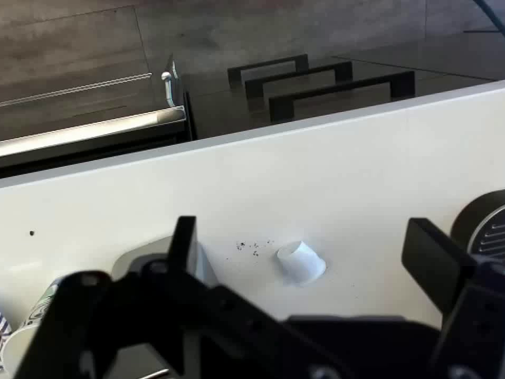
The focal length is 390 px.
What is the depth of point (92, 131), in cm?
50.8
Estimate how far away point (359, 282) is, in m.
0.550
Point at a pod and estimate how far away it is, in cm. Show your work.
Pixel: (301, 263)
Edges: (290, 243), (310, 282)
Size in pixels = √((310 − 290)² + (282 − 243)²) = 44 px
Physical size ≈ 5.6 cm
Distance = focal length × physical size / size in pixels = 390 × 5.6 / 44 = 49.6 cm
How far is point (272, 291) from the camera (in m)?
0.538
